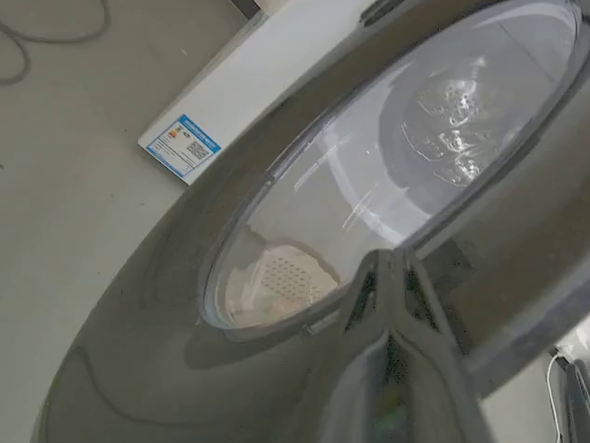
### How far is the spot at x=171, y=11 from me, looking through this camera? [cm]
Approx. 93.2 cm

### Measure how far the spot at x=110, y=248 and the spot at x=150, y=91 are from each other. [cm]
Approx. 29.1 cm

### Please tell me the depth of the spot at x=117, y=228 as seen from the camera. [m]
Approx. 0.716 m

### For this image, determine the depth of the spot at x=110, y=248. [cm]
Approx. 69.9 cm

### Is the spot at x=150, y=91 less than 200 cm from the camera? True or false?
True

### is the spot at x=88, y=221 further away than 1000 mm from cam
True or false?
False

